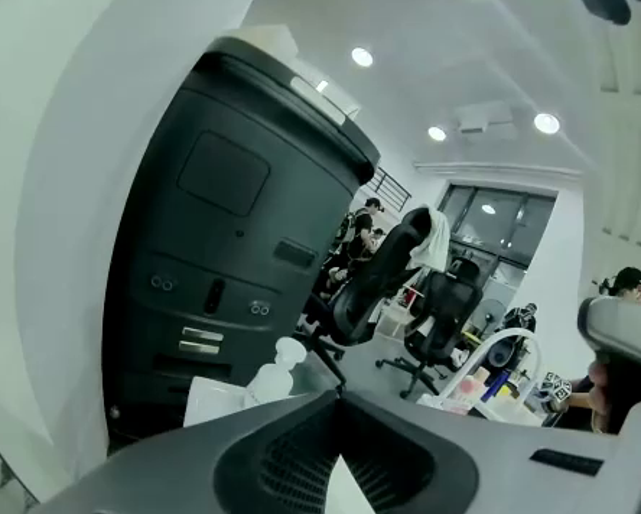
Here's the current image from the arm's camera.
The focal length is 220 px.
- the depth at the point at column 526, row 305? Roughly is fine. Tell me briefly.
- The depth is 2.75 m.
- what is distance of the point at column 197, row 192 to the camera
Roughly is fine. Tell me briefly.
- Depth: 0.39 m.
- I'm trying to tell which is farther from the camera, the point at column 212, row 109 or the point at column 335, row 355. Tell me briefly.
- The point at column 335, row 355 is more distant.
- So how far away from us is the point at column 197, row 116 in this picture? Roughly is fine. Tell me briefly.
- Somewhere near 0.35 m.
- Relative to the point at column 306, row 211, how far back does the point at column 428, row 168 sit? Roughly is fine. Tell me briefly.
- The point at column 428, row 168 sits 5.45 m further back.
